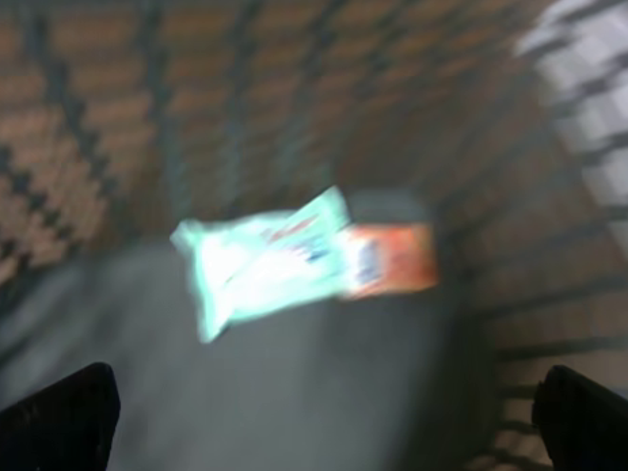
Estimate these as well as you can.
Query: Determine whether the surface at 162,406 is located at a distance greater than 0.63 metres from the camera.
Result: nope
